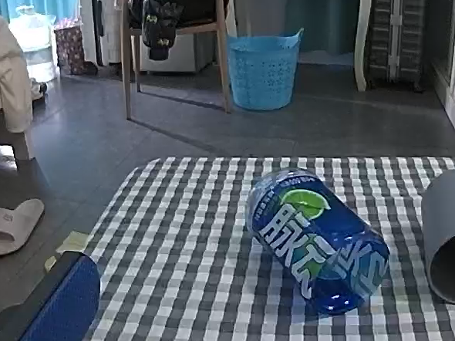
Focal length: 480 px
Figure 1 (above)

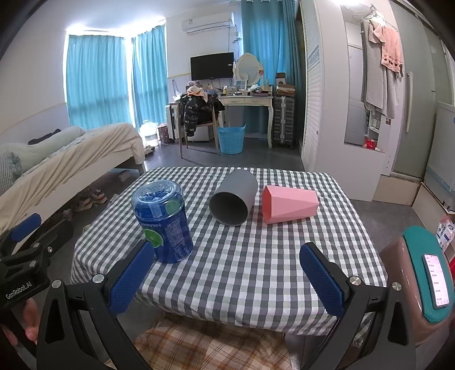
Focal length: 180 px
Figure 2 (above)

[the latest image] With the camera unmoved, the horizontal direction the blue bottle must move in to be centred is right.
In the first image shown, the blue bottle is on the right.
